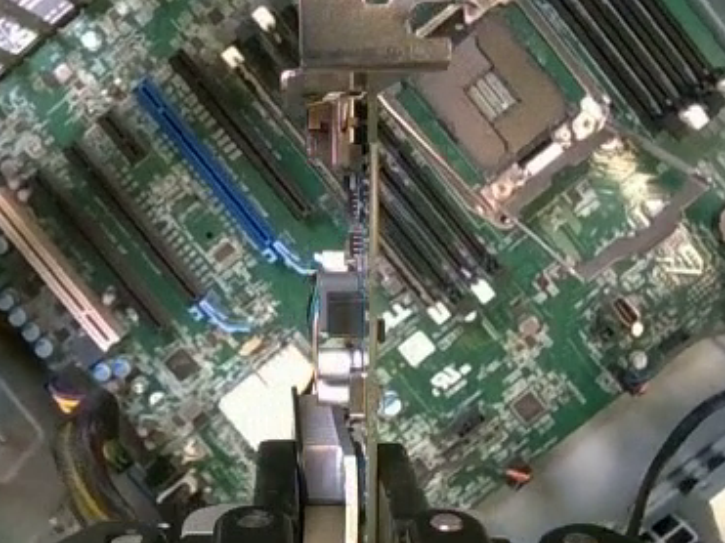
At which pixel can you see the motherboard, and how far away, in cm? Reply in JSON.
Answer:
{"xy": [571, 231], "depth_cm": 34.9}

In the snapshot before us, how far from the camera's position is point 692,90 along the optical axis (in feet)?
1.098

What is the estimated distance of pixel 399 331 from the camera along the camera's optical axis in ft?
1.150

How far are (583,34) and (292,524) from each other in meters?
0.283

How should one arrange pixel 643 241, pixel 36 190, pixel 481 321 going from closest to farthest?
pixel 643 241 < pixel 36 190 < pixel 481 321

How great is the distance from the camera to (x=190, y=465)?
1.151ft

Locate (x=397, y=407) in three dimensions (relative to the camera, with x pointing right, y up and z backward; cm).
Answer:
(1.5, -6.0, -35.0)

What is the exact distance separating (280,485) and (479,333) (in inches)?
9.25

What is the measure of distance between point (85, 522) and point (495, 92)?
23.9 cm

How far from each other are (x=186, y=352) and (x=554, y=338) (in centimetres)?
16.4

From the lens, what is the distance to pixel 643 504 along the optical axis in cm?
33.6

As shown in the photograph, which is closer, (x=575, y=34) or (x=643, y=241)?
(x=643, y=241)

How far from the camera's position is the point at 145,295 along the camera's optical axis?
33.8cm

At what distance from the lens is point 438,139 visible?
1.113 ft

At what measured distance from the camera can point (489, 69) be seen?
33.6 centimetres

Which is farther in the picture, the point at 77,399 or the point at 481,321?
the point at 481,321

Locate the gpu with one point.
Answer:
(370, 26)

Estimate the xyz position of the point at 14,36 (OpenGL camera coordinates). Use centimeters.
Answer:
(-14.2, 9.6, -29.6)

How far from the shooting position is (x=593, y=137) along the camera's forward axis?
338 millimetres
